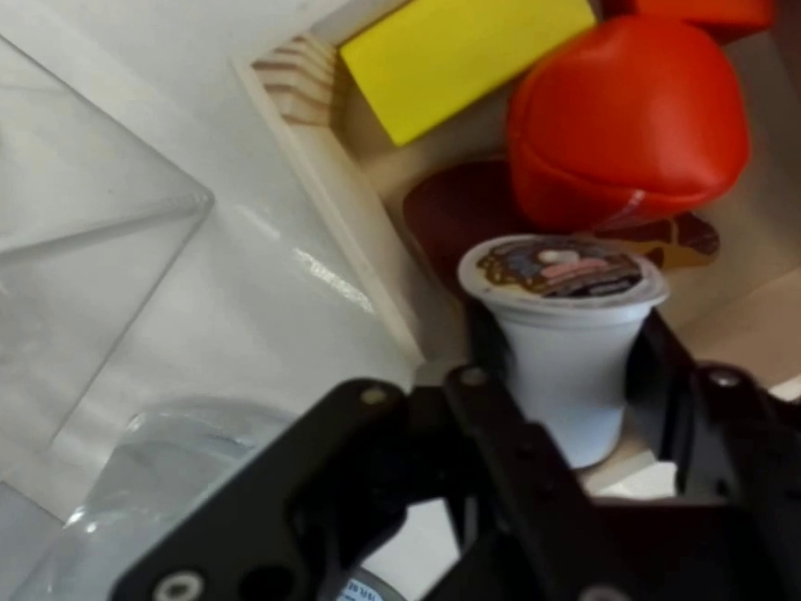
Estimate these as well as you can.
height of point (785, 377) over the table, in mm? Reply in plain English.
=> Its height is 58 mm.
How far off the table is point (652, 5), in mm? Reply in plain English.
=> It's 43 mm up.
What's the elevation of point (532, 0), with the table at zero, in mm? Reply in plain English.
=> It's 33 mm up.
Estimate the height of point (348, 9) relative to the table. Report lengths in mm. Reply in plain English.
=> Its height is 36 mm.
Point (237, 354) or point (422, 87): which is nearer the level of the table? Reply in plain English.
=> Point (237, 354) is lower.
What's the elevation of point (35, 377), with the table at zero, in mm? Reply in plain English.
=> Its height is 0 mm.
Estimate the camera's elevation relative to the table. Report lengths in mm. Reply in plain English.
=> The camera is at 210 mm.
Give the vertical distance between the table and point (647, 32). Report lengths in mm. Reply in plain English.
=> It's 49 mm up.
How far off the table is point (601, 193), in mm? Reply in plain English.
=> It's 53 mm up.
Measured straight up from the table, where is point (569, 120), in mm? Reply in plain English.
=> Its height is 50 mm.
